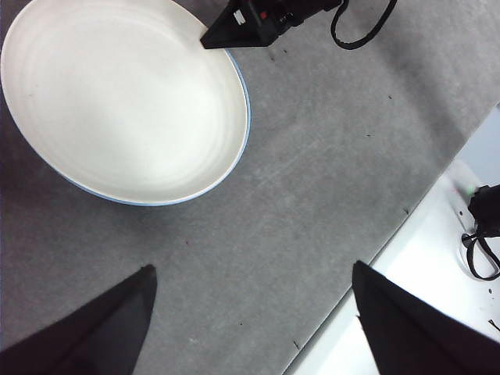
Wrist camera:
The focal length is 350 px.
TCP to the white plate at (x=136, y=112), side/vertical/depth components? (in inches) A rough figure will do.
Left by 4 inches; up by 1 inch; forward by 9 inches
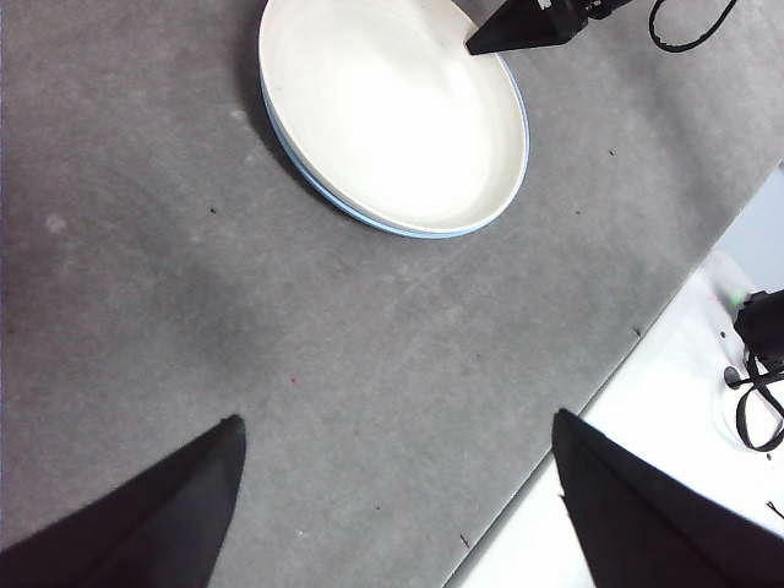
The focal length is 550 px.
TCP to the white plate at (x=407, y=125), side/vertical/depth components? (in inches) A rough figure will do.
Right by 0 inches; up by 2 inches; forward by 12 inches
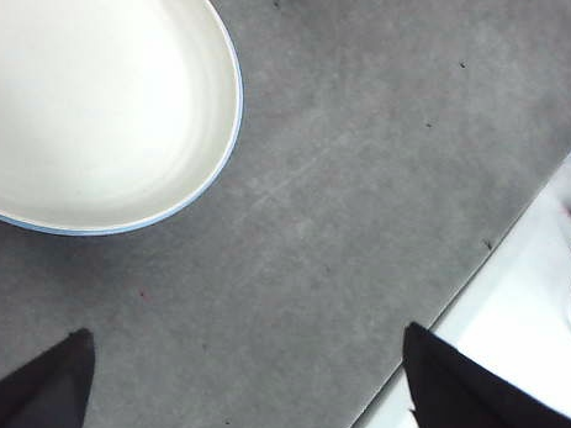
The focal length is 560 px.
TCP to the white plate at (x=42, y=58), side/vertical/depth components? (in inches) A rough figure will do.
Left by 5 inches; up by 2 inches; forward by 9 inches
